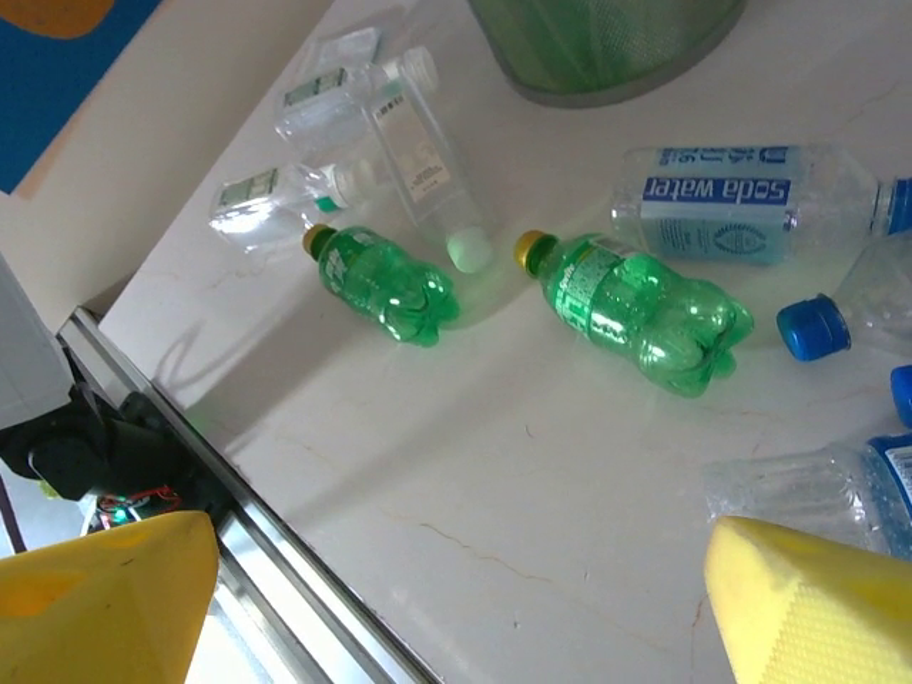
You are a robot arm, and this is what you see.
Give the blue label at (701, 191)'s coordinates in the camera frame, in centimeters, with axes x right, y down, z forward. [14.0, -8.5, 31.4]
